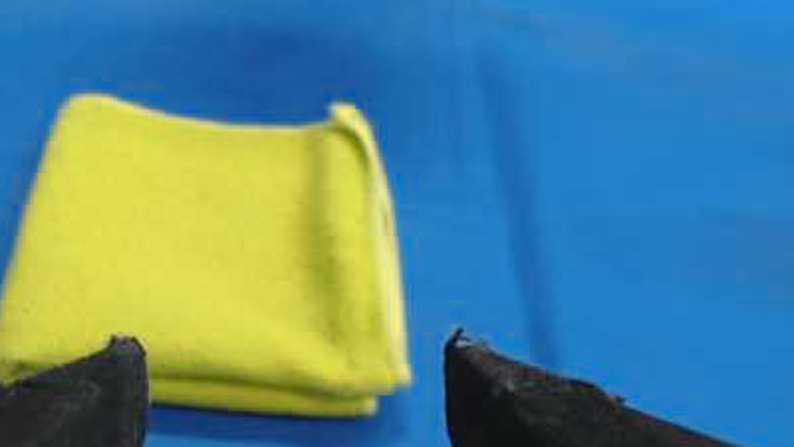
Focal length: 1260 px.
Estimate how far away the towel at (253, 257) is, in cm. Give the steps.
Actual size ≈ 14.3 cm
Edges: (15, 248), (398, 263)
Size in pixels = √((398 - 15)² + (263 - 248)²) = 383 px
Distance from the camera = focal length · actual size / size in pixels = 1260 · 14.3 / 383 = 47.0 cm
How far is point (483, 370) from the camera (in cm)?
14.5
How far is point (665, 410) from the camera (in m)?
0.466
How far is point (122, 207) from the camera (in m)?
0.492
